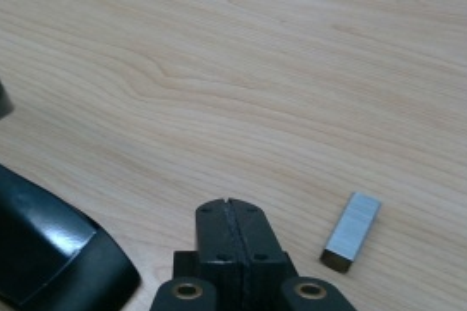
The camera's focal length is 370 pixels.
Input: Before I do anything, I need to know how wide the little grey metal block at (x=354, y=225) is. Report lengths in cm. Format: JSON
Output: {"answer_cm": 1.2}
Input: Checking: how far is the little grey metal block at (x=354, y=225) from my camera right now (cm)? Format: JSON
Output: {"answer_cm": 15.8}
